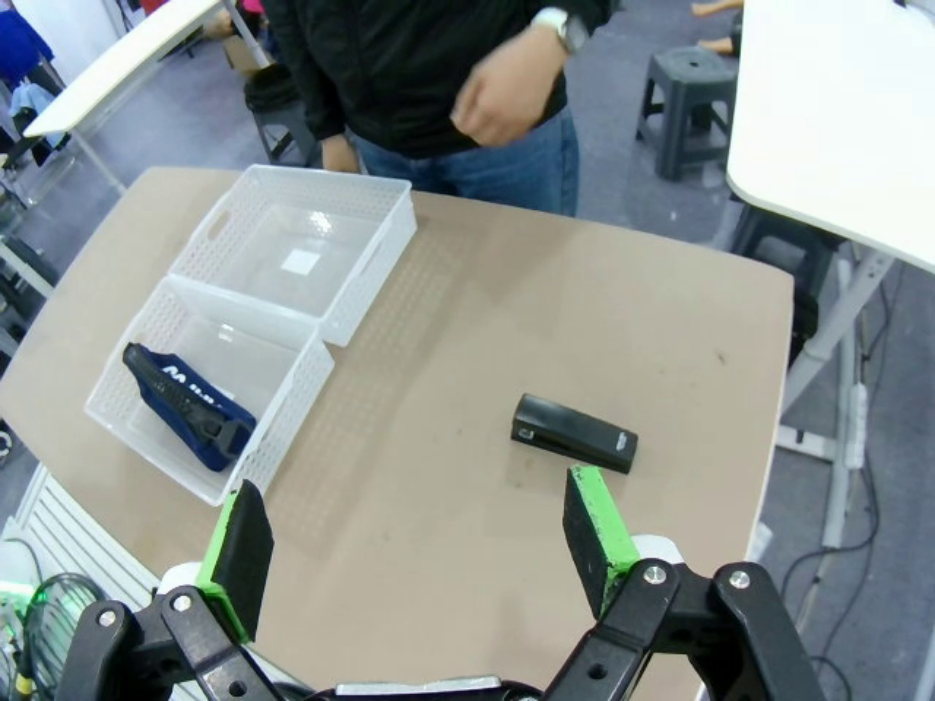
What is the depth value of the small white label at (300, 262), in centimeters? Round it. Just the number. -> 68
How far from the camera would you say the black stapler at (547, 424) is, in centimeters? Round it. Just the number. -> 46
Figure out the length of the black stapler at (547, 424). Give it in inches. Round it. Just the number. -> 4
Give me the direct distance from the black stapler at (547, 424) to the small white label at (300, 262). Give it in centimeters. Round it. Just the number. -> 41
